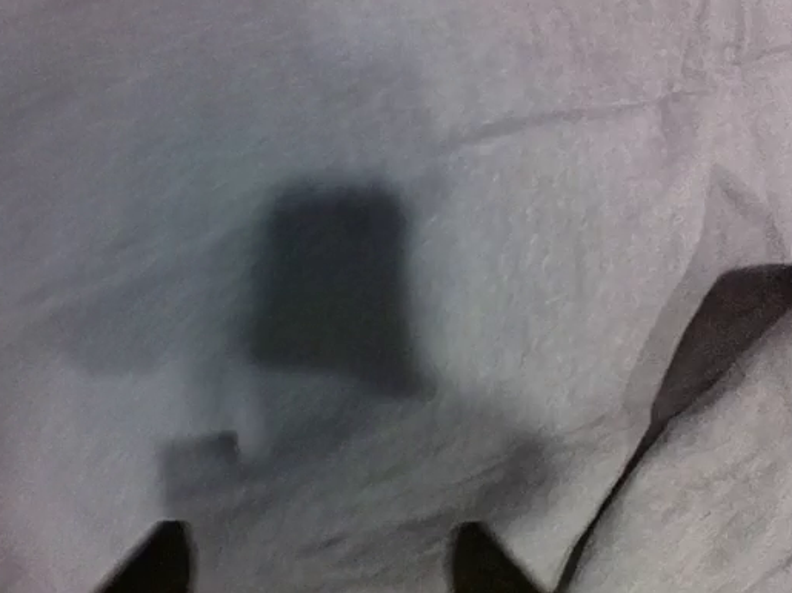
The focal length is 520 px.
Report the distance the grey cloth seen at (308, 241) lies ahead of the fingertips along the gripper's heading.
7.0 centimetres

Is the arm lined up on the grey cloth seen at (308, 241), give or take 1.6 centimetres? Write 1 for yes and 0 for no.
0

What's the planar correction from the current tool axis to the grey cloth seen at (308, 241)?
left 0.4 centimetres; up 3.7 centimetres

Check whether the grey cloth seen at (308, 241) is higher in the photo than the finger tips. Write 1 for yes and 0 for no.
1

